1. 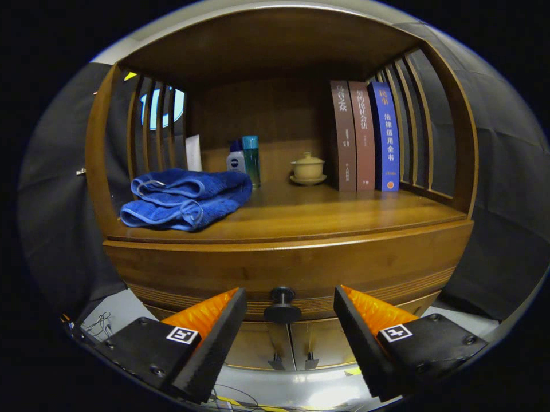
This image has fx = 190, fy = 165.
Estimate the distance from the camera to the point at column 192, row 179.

The depth is 23.3 centimeters.

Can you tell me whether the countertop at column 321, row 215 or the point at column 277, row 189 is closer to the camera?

The closer one is the countertop at column 321, row 215.

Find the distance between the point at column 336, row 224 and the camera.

The point at column 336, row 224 sits about 18.9 centimeters away.

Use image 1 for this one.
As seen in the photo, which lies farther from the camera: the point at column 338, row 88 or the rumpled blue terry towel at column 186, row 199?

Looks like the point at column 338, row 88.

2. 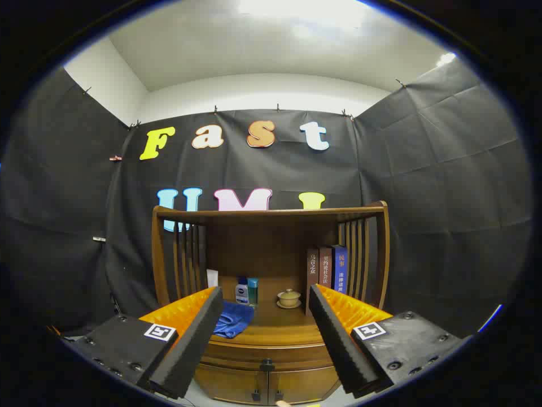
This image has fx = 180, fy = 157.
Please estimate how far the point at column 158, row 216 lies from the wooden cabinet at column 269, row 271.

Close to 47.1 centimeters.

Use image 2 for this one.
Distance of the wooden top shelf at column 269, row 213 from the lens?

About 37.8 centimeters.

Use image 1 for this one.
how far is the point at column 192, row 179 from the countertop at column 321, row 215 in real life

17.5 centimeters

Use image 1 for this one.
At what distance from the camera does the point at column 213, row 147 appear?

Maybe 48.9 centimeters.

